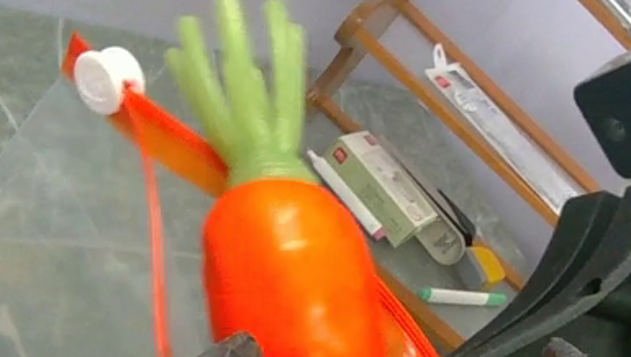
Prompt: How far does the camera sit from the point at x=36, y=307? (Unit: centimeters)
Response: 44.1cm from the camera.

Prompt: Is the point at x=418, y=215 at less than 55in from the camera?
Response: Yes

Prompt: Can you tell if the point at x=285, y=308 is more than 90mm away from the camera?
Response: Yes

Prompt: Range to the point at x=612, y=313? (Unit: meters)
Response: That's 0.186m.

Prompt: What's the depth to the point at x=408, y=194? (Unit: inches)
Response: Somewhere near 26.4in.

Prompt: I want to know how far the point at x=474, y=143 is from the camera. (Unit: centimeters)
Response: It's 57.1cm away.

